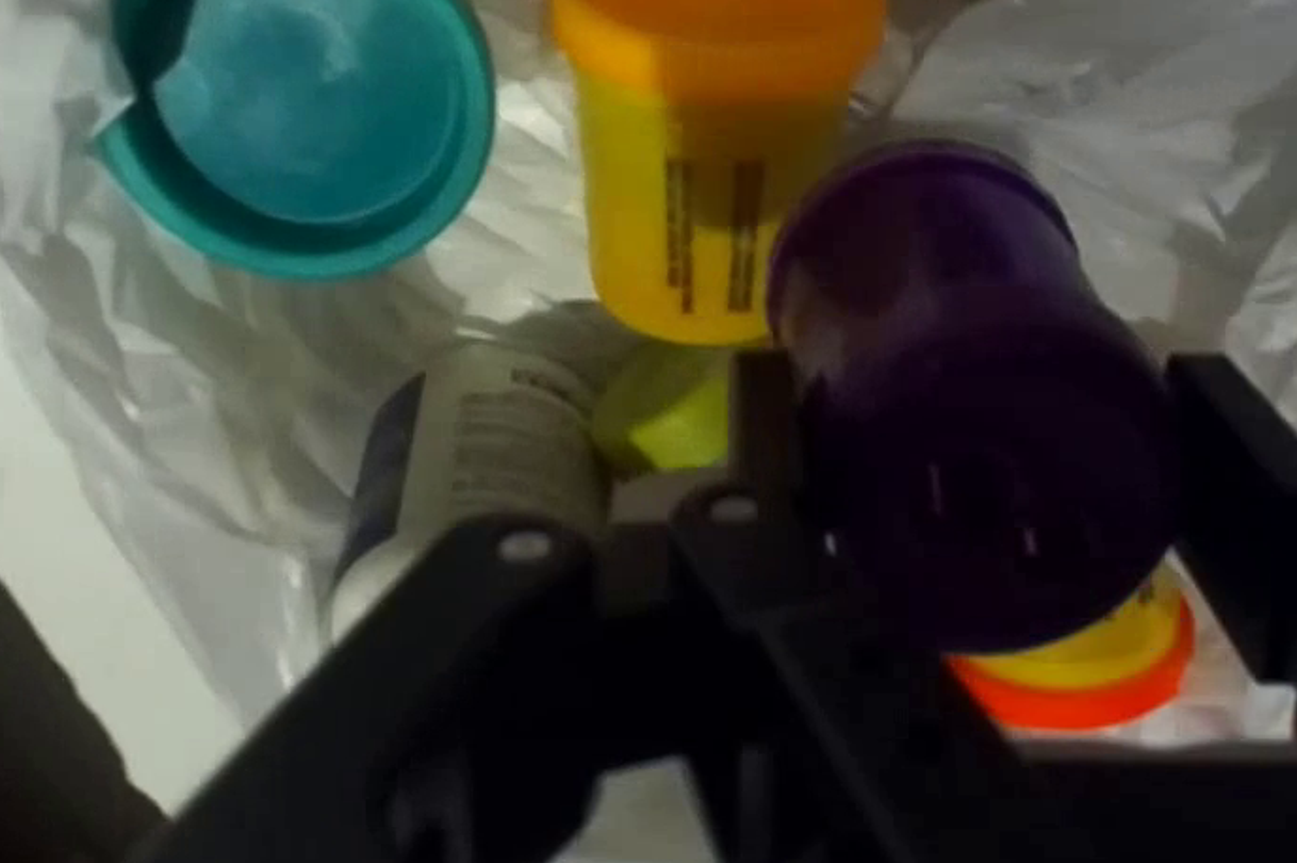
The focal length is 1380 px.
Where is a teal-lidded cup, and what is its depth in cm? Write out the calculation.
Position in the image: (293, 93)
Endpoints: (117, 73), (494, 113)
Apparent size = √((494 − 117)² + (113 − 73)²) = 379 px
Real size ≈ 4.6 cm
Distance = focal length × real size / apparent size = 1380 × 4.6 / 379 = 16.7 cm
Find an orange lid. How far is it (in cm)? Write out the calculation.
Position in the image: (719, 12)
Endpoints: (549, 8), (885, 8)
Apparent size = 885 − 549 = 336 px
Real size ≈ 4.9 cm
Distance = focal length × real size / apparent size = 1380 × 4.9 / 336 = 20.1 cm
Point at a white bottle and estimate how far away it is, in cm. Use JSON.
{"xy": [494, 432], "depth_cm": 22.4}
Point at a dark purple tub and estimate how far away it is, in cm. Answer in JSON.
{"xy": [968, 317], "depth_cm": 14.5}
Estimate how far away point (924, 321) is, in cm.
14.8
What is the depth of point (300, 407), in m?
0.239
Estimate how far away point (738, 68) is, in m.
0.190
